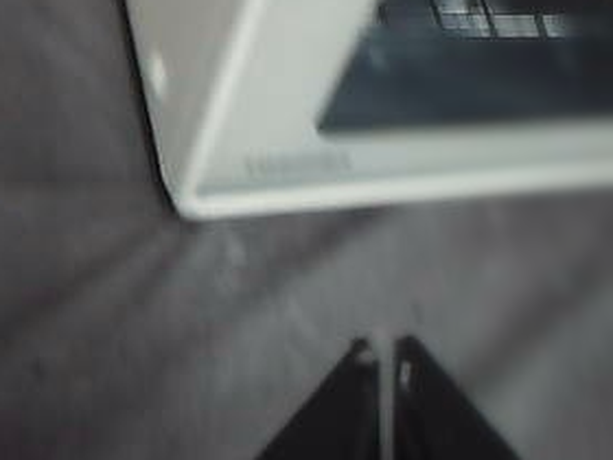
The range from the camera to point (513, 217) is 0.449 m.
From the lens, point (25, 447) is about 0.345 m away.
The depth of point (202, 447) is 0.360 m.
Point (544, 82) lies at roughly 0.457 m from the camera.
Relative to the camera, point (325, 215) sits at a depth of 0.424 m.
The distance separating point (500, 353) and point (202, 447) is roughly 0.128 m.
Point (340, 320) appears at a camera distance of 0.400 m.
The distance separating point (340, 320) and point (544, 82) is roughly 0.155 m.
